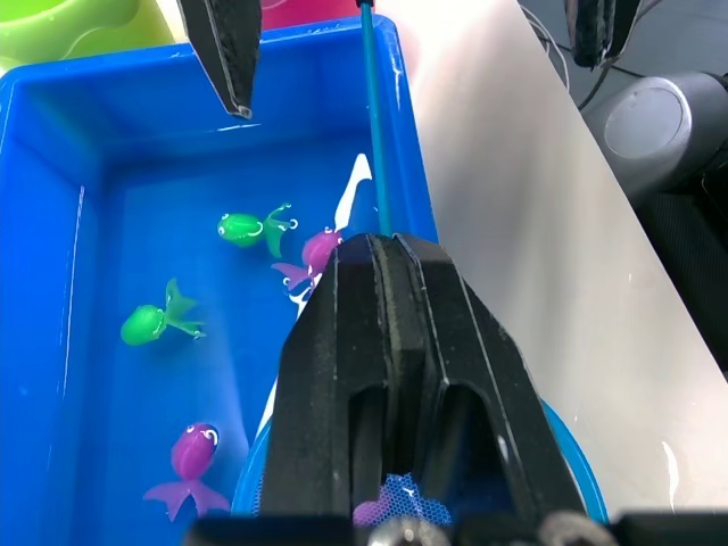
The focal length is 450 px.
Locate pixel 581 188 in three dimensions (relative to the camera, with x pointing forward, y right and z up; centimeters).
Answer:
(28.1, 14.0, 5.2)

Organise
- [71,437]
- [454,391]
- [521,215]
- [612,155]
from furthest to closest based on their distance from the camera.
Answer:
1. [612,155]
2. [521,215]
3. [71,437]
4. [454,391]

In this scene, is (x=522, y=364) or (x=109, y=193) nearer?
(x=522, y=364)

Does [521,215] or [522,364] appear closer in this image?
[522,364]

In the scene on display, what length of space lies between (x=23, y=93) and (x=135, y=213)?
7.4 cm

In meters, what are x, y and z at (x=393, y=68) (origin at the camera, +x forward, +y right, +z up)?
(0.205, 0.014, 0.093)

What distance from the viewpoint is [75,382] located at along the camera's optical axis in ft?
0.693

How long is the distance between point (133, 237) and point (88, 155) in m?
0.054

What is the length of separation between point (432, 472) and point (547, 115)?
0.306 m

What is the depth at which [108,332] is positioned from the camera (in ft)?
0.726

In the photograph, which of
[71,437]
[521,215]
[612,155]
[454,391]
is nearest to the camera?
[454,391]

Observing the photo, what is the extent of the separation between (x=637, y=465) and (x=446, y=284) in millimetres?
211

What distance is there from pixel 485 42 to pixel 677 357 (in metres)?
0.263

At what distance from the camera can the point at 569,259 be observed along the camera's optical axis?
26.0cm

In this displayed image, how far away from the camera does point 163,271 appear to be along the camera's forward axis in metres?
0.236

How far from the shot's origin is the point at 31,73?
216 millimetres

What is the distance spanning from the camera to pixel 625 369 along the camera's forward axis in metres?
0.232

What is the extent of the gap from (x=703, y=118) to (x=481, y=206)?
227mm

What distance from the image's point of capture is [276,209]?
24.4 centimetres

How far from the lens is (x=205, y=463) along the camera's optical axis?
0.636 feet

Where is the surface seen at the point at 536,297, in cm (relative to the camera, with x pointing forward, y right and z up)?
(25.2, 9.9, -1.6)

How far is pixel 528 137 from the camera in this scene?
302 mm

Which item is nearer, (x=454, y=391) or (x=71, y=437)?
(x=454, y=391)
